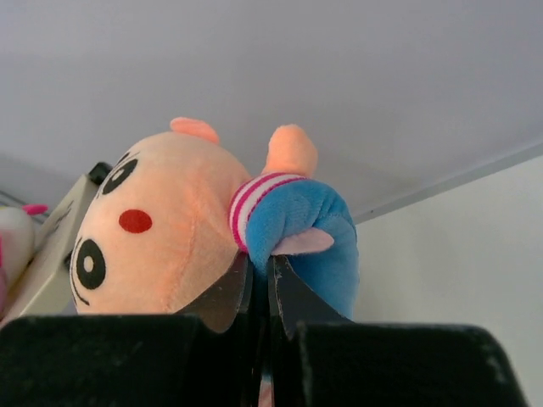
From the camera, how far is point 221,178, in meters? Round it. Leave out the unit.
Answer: 0.15
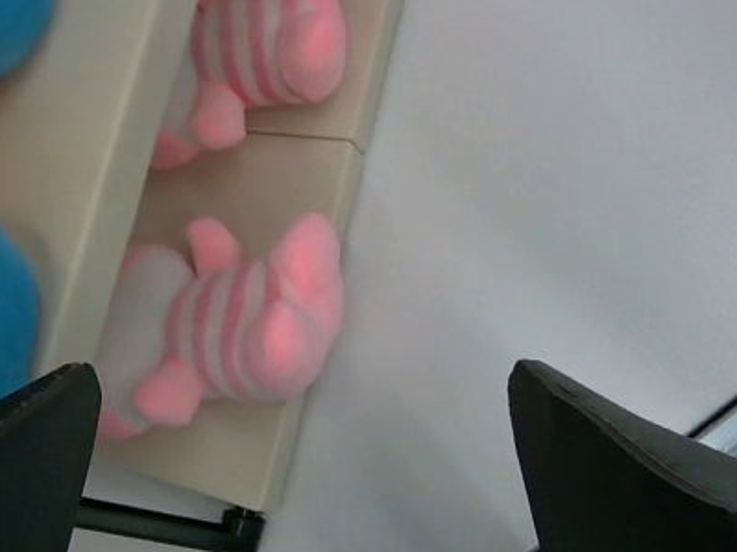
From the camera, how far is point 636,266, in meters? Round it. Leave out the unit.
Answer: 0.41
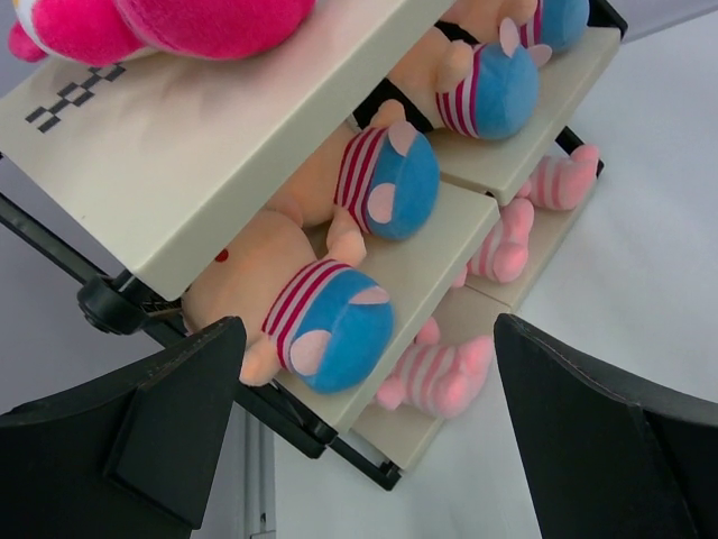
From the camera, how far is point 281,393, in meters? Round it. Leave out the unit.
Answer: 0.33
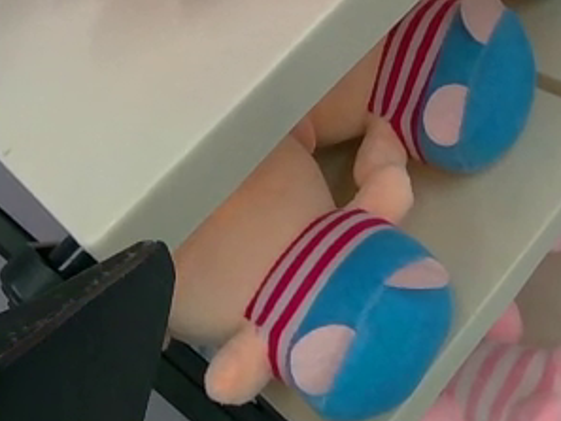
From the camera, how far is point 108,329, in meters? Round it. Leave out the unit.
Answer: 0.13
